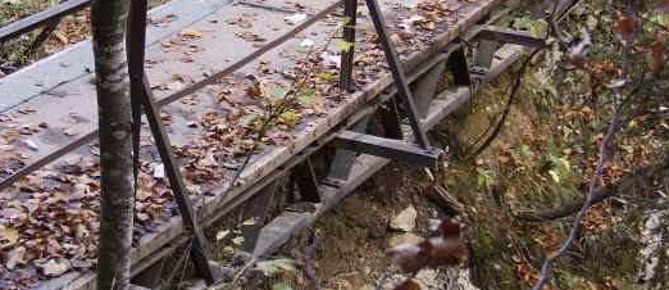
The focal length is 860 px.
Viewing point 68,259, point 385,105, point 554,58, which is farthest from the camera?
point 554,58

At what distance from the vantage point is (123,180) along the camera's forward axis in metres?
3.36

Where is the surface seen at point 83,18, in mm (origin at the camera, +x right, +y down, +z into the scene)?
(-2317, -1168, 7884)

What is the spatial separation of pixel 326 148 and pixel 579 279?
2.77 m

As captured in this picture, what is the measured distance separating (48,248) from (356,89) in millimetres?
2301

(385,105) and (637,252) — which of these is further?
(637,252)

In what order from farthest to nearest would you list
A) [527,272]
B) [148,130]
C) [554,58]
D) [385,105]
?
[554,58] → [527,272] → [385,105] → [148,130]

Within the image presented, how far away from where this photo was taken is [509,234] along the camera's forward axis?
7.27 metres

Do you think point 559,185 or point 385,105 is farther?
point 559,185

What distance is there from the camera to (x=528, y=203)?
768 centimetres

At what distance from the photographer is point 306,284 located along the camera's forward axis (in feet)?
18.2

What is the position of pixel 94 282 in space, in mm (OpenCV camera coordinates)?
(-1054, 604, 3715)

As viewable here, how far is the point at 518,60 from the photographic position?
8186mm

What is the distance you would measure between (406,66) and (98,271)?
2.85 meters

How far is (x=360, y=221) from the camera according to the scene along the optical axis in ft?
20.8

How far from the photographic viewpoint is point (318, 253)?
5909 millimetres

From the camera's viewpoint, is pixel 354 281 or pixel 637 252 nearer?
pixel 354 281

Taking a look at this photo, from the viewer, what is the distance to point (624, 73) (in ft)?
9.30

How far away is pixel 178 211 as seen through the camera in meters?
4.16

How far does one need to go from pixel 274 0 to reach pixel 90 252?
3.47 metres

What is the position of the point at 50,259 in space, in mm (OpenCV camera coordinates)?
(-1259, 508, 3751)

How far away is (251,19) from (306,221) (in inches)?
73.7

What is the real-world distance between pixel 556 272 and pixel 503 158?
43.7 inches
